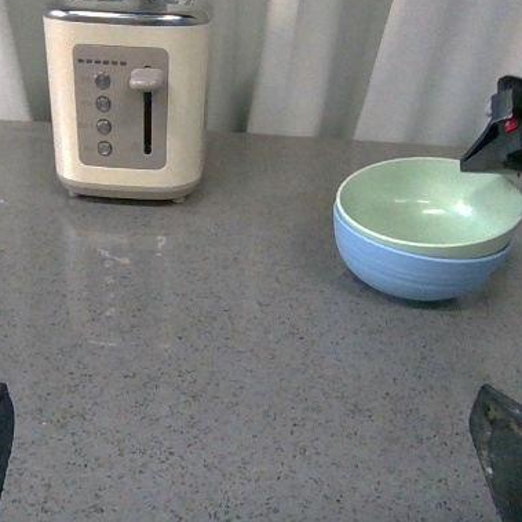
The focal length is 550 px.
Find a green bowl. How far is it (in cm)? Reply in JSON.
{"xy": [420, 205], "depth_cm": 47.7}
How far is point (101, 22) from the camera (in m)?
0.461
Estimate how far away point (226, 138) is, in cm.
77.0
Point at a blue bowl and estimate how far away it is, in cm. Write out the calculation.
Location: (404, 274)
Edge pixels: (338, 246), (486, 278)
Apparent size = sqrt((486 - 338)^2 + (278 - 246)^2) = 151 px
Real size: about 10.6 cm
Depth = focal length * real size / apparent size = 550 * 10.6 / 151 = 38.6 cm
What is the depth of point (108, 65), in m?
0.478
